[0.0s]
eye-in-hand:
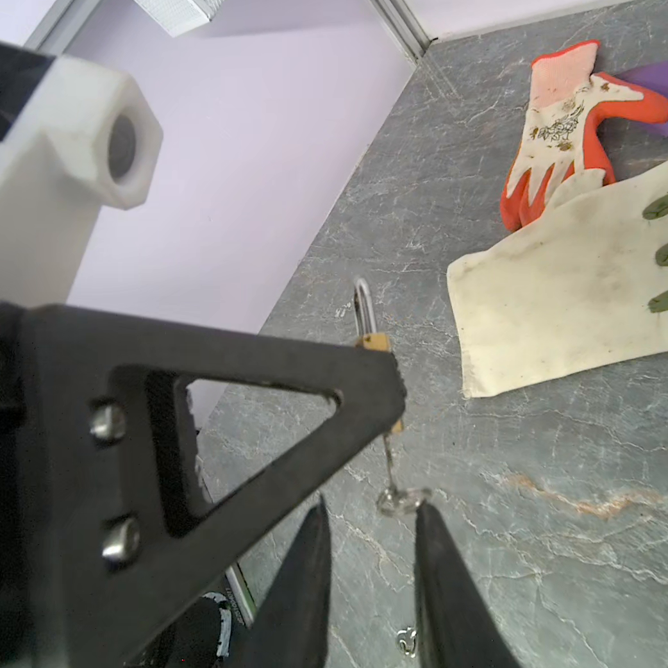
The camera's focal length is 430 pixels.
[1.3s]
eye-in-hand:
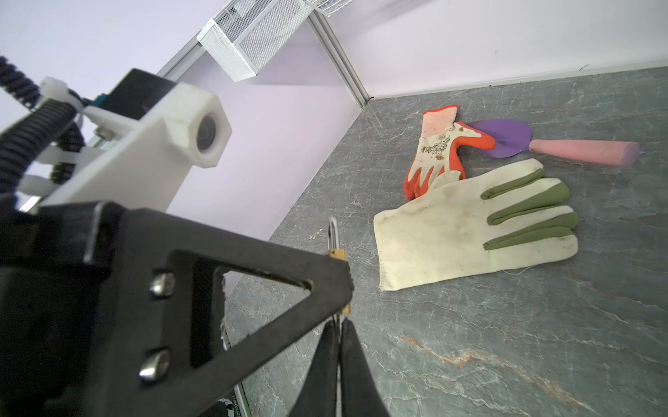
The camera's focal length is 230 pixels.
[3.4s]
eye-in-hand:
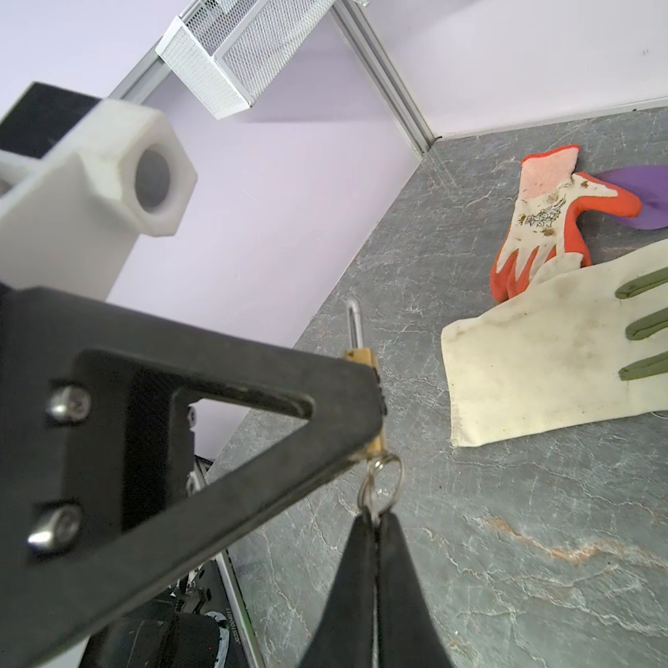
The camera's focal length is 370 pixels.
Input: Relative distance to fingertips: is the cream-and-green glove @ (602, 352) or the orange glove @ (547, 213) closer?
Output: When the cream-and-green glove @ (602, 352) and the orange glove @ (547, 213) are compared by distance to the fingertips, the closer is the cream-and-green glove.
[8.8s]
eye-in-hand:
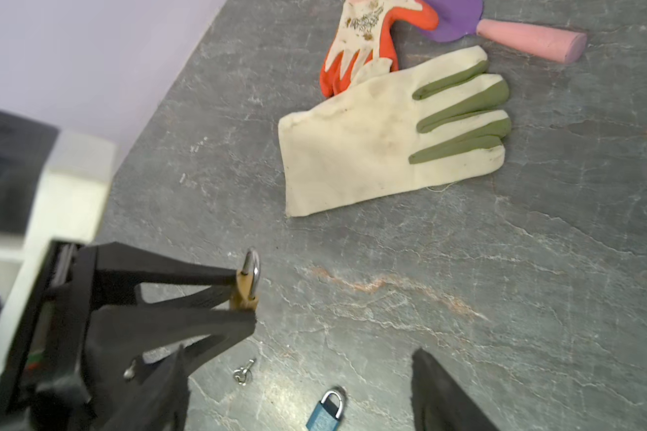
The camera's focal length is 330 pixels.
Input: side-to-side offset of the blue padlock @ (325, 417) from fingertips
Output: Compared with the fingertips, the blue padlock @ (325, 417) sits off to the side by 2.7 cm to the right.
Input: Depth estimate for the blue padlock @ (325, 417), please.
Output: In camera coordinates, the blue padlock @ (325, 417) has a depth of 30.7 cm.
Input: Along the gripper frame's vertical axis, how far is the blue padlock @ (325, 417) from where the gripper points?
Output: In the end effector's frame, the blue padlock @ (325, 417)'s up/down displacement from the approach line is 23.4 cm down.
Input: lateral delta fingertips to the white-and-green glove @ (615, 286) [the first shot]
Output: Laterally, the white-and-green glove @ (615, 286) lies away from the gripper tips by 18.9 cm to the right.
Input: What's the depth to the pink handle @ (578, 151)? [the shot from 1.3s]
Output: Along the camera's viewing axis, the pink handle @ (578, 151) is 28.6 cm out.
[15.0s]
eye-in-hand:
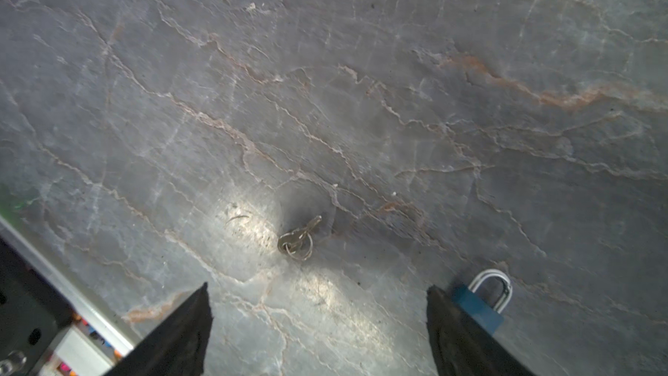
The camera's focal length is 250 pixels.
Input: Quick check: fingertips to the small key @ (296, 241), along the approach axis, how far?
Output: Ignoring sideways offset, the small key @ (296, 241) is ahead of the fingertips along the gripper's axis by 4.7 cm.
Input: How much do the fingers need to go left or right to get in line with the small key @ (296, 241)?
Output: I need to move sideways to line up with the small key @ (296, 241), and the move is 1.1 cm to the left.
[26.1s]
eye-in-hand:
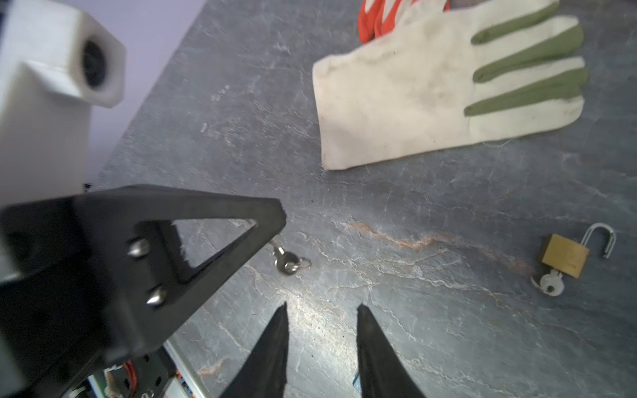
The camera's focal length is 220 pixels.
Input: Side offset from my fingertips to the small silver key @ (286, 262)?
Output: Centering the tool tip on the small silver key @ (286, 262) calls for a sideways translation of 3.9 cm to the left.
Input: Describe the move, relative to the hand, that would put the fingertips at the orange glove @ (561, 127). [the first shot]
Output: Getting the fingertips onto the orange glove @ (561, 127) requires moving 18.9 cm to the right, 2.6 cm up and 37.4 cm forward.
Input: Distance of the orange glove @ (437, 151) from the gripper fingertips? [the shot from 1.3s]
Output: The straight-line distance between the gripper tips and the orange glove @ (437, 151) is 40.1 cm.
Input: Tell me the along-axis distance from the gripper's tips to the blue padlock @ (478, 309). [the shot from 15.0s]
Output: Along the gripper's pointing direction, the blue padlock @ (478, 309) lies ahead of the fingertips by 2.2 cm.
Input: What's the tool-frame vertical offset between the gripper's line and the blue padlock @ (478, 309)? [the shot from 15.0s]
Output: The tool-frame vertical offset from the gripper line to the blue padlock @ (478, 309) comes out to 3.8 cm down.
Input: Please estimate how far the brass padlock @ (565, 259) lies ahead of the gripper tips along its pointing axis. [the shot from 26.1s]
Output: Depth-wise, along the approach, the brass padlock @ (565, 259) lies in front of the fingers by 7.1 cm.
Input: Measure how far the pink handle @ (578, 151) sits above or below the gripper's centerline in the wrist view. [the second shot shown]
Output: In the eye-in-hand camera, the up/down gap between the gripper's aim and the pink handle @ (578, 151) is 0.9 cm up.
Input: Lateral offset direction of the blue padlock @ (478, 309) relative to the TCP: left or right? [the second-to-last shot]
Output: The side of the gripper that the blue padlock @ (478, 309) is on is the right.
